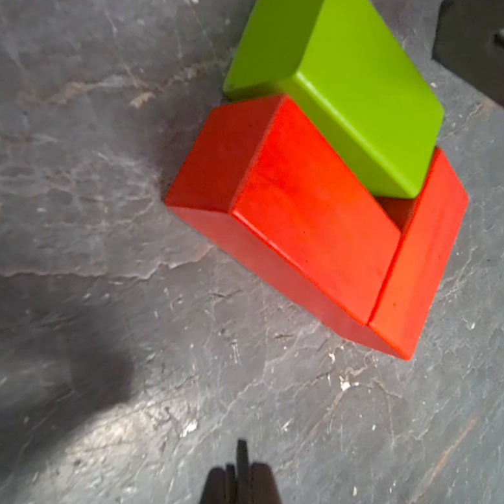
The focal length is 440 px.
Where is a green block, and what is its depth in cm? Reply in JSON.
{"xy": [320, 50], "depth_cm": 9.9}
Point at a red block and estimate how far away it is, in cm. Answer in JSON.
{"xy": [268, 191], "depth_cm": 9.4}
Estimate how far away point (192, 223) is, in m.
0.111
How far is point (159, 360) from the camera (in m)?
0.115
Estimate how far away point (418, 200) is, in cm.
12.9
